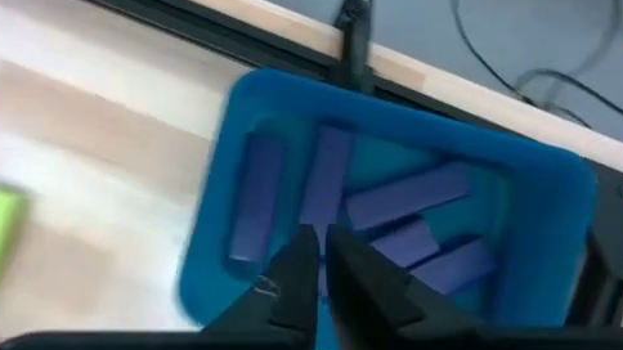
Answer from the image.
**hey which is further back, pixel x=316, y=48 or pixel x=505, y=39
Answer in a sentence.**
That's pixel x=505, y=39.

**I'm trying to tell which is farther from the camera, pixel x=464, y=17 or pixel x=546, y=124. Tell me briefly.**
Pixel x=464, y=17, I'd say.

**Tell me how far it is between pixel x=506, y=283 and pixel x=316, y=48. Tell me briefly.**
177 mm or so.

